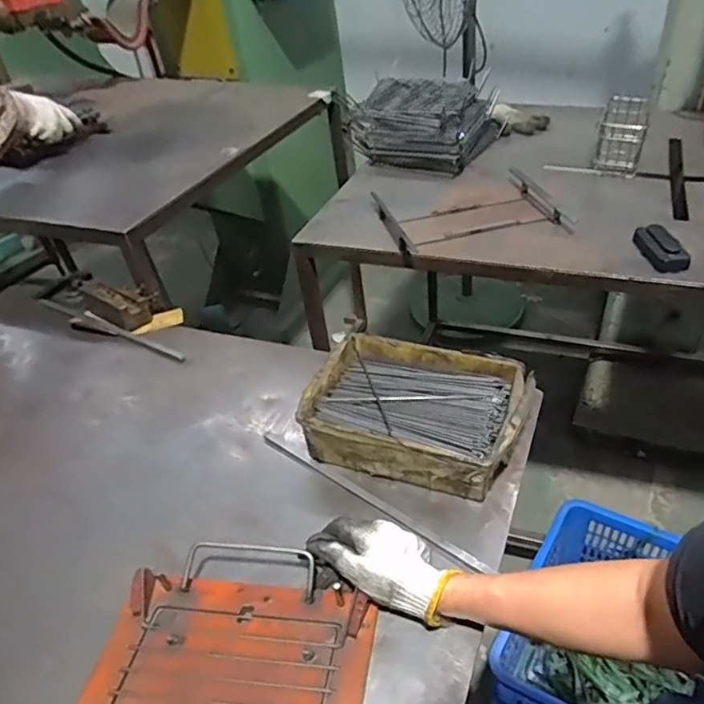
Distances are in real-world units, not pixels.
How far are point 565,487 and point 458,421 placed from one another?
96.0cm

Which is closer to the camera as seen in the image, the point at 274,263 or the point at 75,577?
the point at 75,577

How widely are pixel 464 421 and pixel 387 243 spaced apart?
15.22 inches

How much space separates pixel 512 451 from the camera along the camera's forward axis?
0.687 metres

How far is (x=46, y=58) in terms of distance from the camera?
1.803 metres

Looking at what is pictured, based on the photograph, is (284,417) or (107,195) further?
(107,195)

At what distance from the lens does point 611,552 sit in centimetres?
108.5

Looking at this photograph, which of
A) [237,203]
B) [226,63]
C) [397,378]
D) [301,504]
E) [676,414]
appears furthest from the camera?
[237,203]

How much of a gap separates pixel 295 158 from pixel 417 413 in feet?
4.951

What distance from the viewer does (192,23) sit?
1.849 m

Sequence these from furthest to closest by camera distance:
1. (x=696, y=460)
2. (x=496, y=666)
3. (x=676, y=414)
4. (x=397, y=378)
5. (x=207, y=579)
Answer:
(x=676, y=414) > (x=696, y=460) > (x=496, y=666) > (x=397, y=378) > (x=207, y=579)

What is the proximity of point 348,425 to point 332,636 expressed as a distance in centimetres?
22.8

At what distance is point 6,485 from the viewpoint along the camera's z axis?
28.37 inches

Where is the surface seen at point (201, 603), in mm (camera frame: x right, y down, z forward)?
(-147, 248, 565)

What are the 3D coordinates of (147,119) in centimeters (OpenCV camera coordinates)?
(-45.1, -51.5, 142.6)

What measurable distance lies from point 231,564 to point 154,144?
3.320ft

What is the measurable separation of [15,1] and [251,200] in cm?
80.1

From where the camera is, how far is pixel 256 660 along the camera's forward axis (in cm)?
51.7

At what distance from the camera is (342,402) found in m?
0.711

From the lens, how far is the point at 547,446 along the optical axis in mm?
1512

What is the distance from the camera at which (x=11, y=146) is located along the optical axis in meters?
1.239

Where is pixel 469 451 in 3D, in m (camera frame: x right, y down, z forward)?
(0.133, 0.112, 0.629)

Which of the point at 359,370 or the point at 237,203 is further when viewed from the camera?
the point at 237,203
